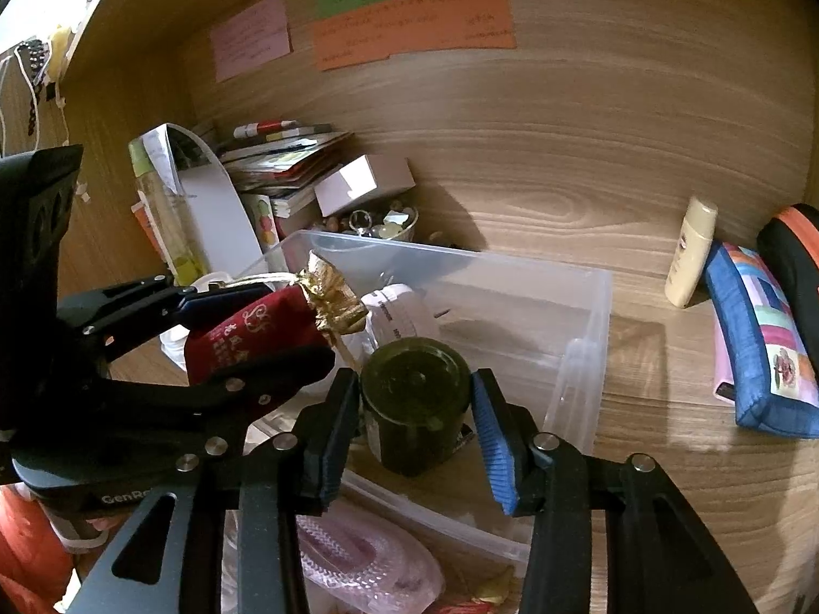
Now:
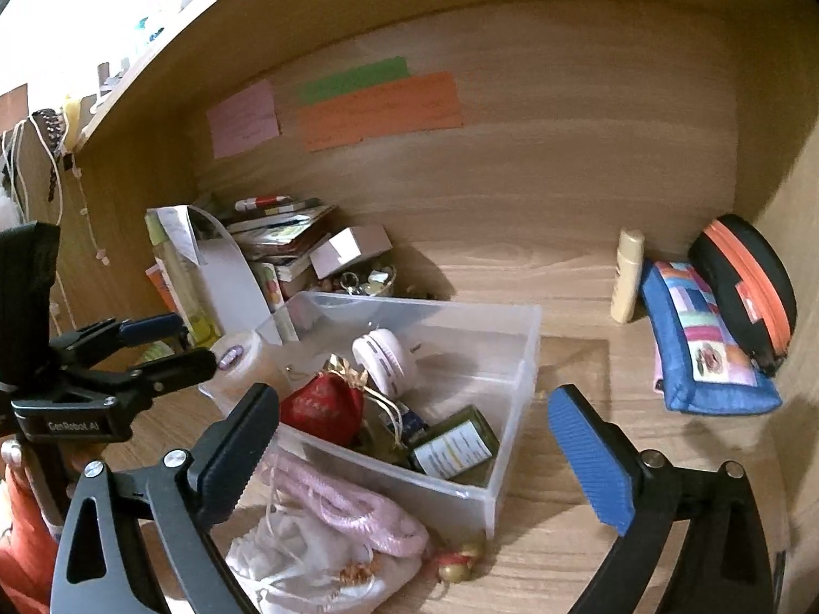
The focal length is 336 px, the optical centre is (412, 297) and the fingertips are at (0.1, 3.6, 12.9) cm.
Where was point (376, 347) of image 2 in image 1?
[391, 311]
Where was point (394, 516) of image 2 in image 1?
[400, 564]
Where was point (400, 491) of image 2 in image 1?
[411, 526]
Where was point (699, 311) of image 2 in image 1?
[774, 309]
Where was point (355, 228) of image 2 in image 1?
[372, 157]
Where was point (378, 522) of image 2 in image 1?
[379, 581]
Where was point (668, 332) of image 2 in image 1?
[742, 328]
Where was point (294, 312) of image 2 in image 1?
[290, 254]
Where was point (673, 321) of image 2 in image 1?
[748, 317]
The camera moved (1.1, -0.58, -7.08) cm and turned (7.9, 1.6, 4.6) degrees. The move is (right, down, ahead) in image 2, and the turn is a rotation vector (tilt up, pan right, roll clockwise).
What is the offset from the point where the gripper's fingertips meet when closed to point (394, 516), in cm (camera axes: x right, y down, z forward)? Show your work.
In image 1: (400, 564)
Lens distortion: too large to triangulate
Depth: about 14.6 cm
Right of the camera: about -0.9 cm
Down from the camera: about 11.3 cm
Offset = (right, down, depth) - fingertips = (-0.9, 11.3, 14.6) - (0.1, 3.6, 12.9) = (-1.0, 7.7, 1.7) cm
Would the fingertips close on that exact spot? no
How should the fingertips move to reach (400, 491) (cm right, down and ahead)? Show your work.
In image 1: (411, 526)
Lens distortion: significant, but it mostly cancels in the depth
Without the rotation = (411, 526) rotated by (-7.9, -1.6, -4.6) degrees = (423, 601)
Shift in y = 601 - 491 = 110 px
Pixels from centre = 601 - 297 = 304 px
Depth = (focal length * move down - pixels from centre * move ahead) / shift = (336 * (-0.58) - 304 * (-7.08)) / 110 = (-194.88 - (-2152.32)) / 110 = 1957.44 / 110 = 17.8 cm
Right of the camera: about -0.7 cm
Down from the camera: about 11.7 cm
Offset = (right, down, depth) - fingertips = (-0.7, 11.7, 17.8) - (0.1, 3.6, 12.9) = (-0.8, 8.1, 4.9) cm
Would the fingertips close on that exact spot? no
